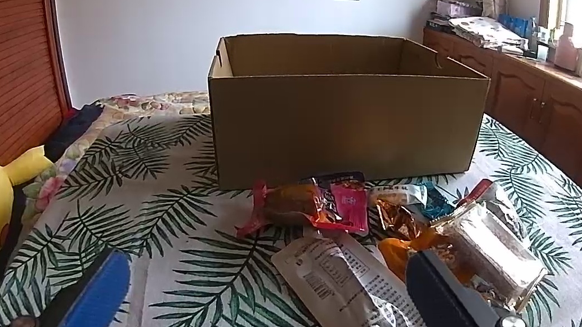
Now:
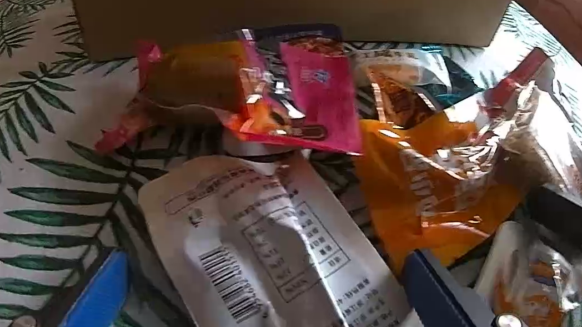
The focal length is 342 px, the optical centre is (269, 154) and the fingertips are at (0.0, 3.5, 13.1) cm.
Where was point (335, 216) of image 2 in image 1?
[362, 253]
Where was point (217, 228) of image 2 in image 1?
[309, 265]
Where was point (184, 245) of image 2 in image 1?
[296, 273]
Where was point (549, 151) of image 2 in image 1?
[474, 237]
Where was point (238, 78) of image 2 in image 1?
[312, 201]
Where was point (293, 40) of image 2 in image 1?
[337, 182]
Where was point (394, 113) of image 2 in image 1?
[388, 218]
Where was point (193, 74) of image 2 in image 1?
[291, 199]
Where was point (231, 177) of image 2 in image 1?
[312, 244]
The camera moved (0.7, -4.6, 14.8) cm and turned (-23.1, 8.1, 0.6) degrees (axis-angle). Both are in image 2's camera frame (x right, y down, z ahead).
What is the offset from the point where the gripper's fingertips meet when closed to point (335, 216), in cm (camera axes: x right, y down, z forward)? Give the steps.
In image 1: (362, 253)
Lens distortion: too large to triangulate
Depth by eye ~ 11.2 cm
Right of the camera = (x - centre x) * depth / focal length = (335 - 269) * 11.2 / 342 = 2.2 cm
Down from the camera = (y - centre y) * depth / focal length = (216 - 154) * 11.2 / 342 = 2.0 cm
From the fingertips = (right, down, depth) - fingertips = (2.2, 2.0, 11.2) - (0.0, 3.5, 13.1) = (2.2, -1.5, -1.9) cm
Would closing now pinch that exact spot? no
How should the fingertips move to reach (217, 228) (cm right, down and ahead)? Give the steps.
In image 1: (309, 265)
Lens distortion: small
Corrected for the turn = (309, 265) rotated by (23.1, -8.1, -0.6) degrees = (260, 123)
Parallax in y = 123 - 228 = -105 px
Pixels from centre = 123 - 154 = -31 px
Depth = (focal length * move down - pixels from centre * move ahead) / parallax = (342 * (-4.6) - (-31) * 14.8) / (-105) = (-1573.2 - (-458.8)) / (-105) = -1114.4 / (-105) = 10.6 cm
Right of the camera = (x - centre x) * depth / focal length = (217 - 269) * 10.6 / 342 = -1.6 cm
Down from the camera = (y - centre y) * depth / focal length = (228 - 154) * 10.6 / 342 = 2.3 cm
From the fingertips = (right, down, depth) - fingertips = (-1.6, 2.3, 10.6) - (0.0, 3.5, 13.1) = (-1.6, -1.2, -2.5) cm
Would closing now pinch that exact spot? maybe
